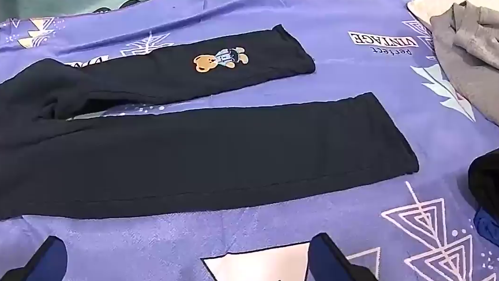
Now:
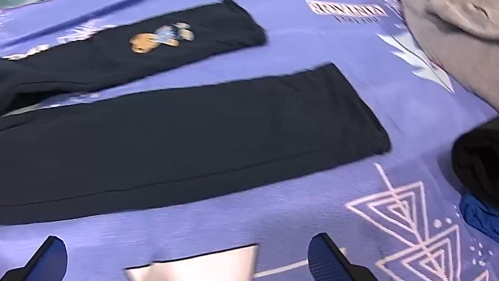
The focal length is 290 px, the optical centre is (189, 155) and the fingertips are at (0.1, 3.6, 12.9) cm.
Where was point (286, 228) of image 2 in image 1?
[333, 230]
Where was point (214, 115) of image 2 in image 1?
[272, 134]
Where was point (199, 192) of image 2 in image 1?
[262, 198]
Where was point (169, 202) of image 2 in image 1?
[237, 205]
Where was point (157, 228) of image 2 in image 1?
[228, 226]
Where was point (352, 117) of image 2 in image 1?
[387, 141]
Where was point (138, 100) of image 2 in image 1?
[202, 116]
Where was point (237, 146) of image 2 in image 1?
[292, 161]
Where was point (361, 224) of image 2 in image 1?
[392, 229]
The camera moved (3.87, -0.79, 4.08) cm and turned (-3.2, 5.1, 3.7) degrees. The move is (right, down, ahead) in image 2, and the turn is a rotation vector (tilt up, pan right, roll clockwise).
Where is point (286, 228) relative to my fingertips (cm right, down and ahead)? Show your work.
Same point in image 1: (333, 230)
Lens distortion: too large to triangulate
Depth ≈ 19.4 cm
Right of the camera ≈ 6.9 cm
Down from the camera ≈ 5.2 cm
Offset = (right, down, depth) - fingertips = (6.9, 5.2, 19.4) - (0.1, 3.6, 12.9) = (6.8, 1.6, 6.5) cm
Between the fingers? no
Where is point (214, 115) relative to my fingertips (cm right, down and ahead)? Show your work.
Same point in image 1: (272, 134)
Lens distortion: too large to triangulate
Depth ≈ 27.4 cm
Right of the camera = (x - centre x) · depth / focal length = (214 - 189) · 27.4 / 290 = 2.4 cm
Down from the camera = (y - centre y) · depth / focal length = (115 - 155) · 27.4 / 290 = -3.8 cm
Offset = (right, down, depth) - fingertips = (2.4, -3.8, 27.4) - (0.1, 3.6, 12.9) = (2.3, -7.4, 14.5) cm
Between the fingers? no
